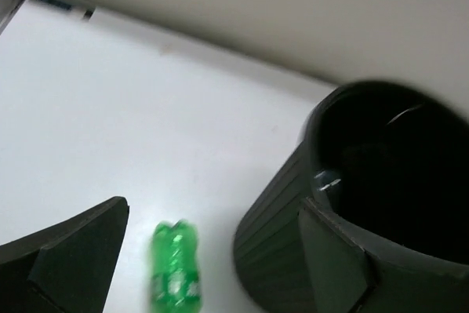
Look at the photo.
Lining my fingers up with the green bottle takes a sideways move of 2.0 in left.
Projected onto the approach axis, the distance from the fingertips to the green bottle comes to 1.8 in.
